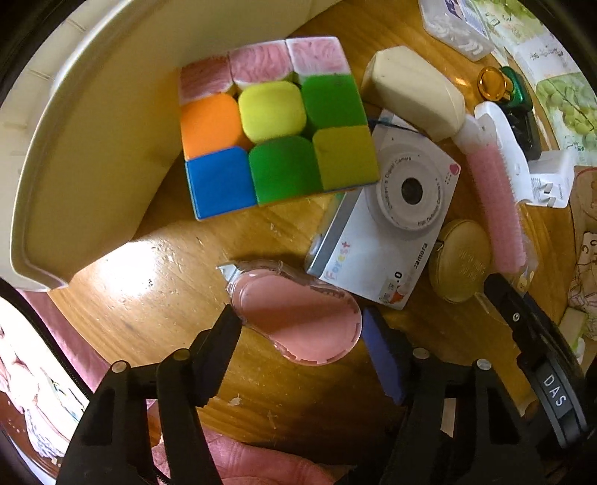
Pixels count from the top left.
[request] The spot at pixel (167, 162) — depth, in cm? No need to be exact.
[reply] 9 cm
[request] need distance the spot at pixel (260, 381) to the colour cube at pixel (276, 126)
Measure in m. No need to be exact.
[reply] 0.14 m
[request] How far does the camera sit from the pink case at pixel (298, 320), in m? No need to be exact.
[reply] 0.11 m
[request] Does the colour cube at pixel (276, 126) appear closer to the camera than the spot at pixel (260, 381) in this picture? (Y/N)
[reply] Y
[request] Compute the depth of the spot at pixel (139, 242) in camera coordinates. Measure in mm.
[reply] 108 mm
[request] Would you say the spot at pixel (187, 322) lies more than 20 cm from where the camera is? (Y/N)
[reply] N
